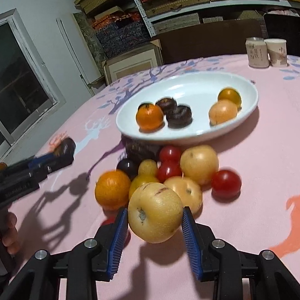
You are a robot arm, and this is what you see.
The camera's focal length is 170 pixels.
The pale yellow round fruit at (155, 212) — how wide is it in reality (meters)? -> 0.041 m
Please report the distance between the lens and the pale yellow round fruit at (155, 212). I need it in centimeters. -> 11.1 cm
